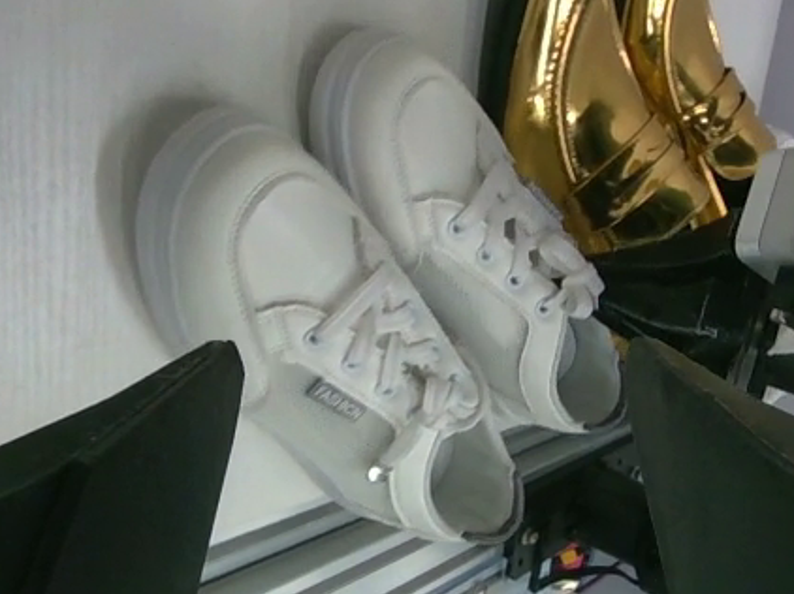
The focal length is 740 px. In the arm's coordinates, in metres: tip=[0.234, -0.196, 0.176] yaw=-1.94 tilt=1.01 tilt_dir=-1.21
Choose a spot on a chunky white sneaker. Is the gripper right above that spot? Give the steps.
Chunky white sneaker: pixel (258, 254)
Spot straight below the gripper: (77, 239)
Offset right in the picture ≈ 0.042 m
Offset up in the picture ≈ -0.006 m
Picture right, in the arm's axes = (cos(yaw), sin(yaw)) = (cos(-1.94), sin(-1.94)) = (-0.361, -0.933)
Picture up, in the arm's axes = (-sin(yaw), cos(yaw)) = (0.933, -0.361)
Move = offset right · picture right + offset up · picture up = 0.042 · (-0.361, -0.933) + (-0.006) · (0.933, -0.361) = (-0.021, -0.037) m
Target = tip + move = (0.234, -0.196) + (-0.021, -0.037) = (0.213, -0.233) m
Length of the move = √((-0.021)² + (-0.037)²) = 0.043 m
Lined up (within 0.02 m)? 0.043 ≥ 0.02, so no
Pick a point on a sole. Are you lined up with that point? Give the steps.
Sole: pixel (501, 46)
Spot straight below the gripper: (77, 239)
Offset right in the picture ≈ 0.215 m
Offset up in the picture ≈ 0.064 m
Picture right, in the arm's axes = (cos(yaw), sin(yaw)) = (cos(-1.94), sin(-1.94)) = (-0.361, -0.933)
Picture up, in the arm's axes = (-sin(yaw), cos(yaw)) = (0.933, -0.361)
Move = offset right · picture right + offset up · picture up = 0.215 · (-0.361, -0.933) + 0.064 · (0.933, -0.361) = (-0.018, -0.224) m
Target = tip + move = (0.234, -0.196) + (-0.018, -0.224) = (0.216, -0.420) m
Length of the move = √((-0.018)² + (-0.224)²) = 0.225 m
Lined up (within 0.02 m)? 0.225 ≥ 0.02, so no
